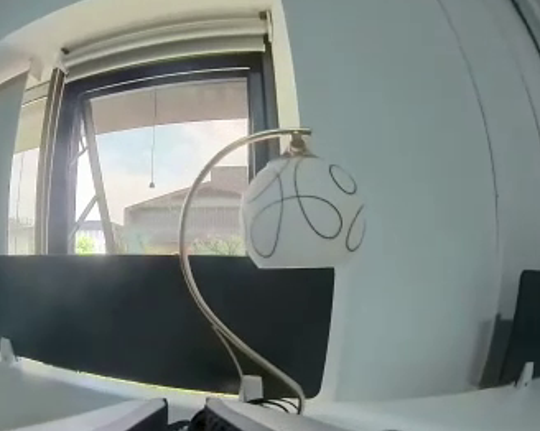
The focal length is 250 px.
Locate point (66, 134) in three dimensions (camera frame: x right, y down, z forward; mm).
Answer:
(-669, -330, 692)

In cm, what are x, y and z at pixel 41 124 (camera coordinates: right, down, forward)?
(-74.8, -37.8, 64.7)

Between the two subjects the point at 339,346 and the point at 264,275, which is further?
the point at 339,346

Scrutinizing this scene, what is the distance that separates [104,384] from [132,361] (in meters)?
0.095

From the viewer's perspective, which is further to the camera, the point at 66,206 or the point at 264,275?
the point at 66,206

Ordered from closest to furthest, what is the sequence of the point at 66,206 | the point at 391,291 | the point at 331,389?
the point at 331,389
the point at 391,291
the point at 66,206

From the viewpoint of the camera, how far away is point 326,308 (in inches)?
14.63

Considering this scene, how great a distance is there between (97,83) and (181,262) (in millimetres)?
868

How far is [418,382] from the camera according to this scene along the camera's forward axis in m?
0.437

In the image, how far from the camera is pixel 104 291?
1.106ft

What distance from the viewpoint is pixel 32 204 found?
23.48 inches

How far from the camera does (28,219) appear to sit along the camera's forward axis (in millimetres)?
585

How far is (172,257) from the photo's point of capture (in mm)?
358

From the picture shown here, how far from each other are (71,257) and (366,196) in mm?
547

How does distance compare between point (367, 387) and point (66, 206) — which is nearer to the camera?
point (367, 387)

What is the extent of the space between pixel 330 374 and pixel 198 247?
1.629ft

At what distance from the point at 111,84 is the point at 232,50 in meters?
0.432

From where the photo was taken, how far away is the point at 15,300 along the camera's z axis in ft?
1.020

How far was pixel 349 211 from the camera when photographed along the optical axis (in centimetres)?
23.5

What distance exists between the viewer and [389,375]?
428 mm

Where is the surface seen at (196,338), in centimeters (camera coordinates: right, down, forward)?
(-10.8, 19.0, 34.4)

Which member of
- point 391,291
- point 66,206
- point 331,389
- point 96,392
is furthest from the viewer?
point 66,206

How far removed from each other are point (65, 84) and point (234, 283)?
3.020 feet
